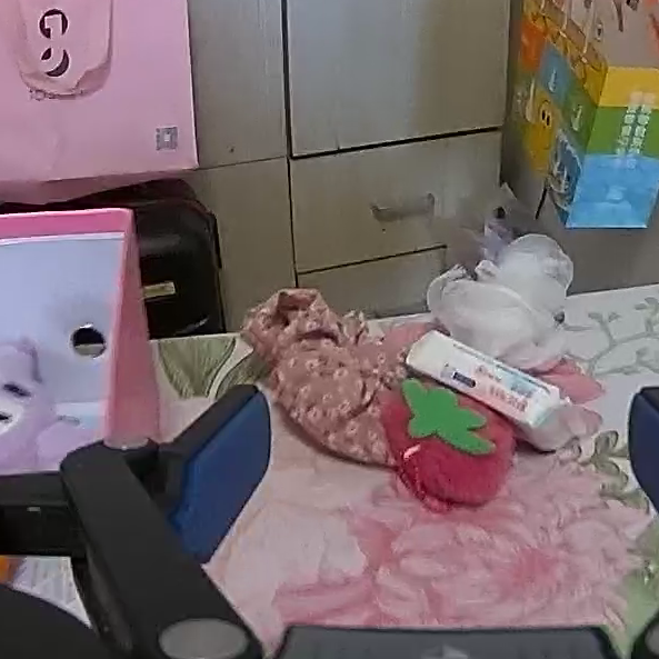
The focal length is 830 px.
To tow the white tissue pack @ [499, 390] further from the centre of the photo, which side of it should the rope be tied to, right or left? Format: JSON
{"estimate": "right"}
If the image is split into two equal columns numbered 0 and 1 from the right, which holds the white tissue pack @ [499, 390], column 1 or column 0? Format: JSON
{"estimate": "column 0"}
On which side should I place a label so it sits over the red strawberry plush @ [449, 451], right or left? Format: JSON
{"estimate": "right"}
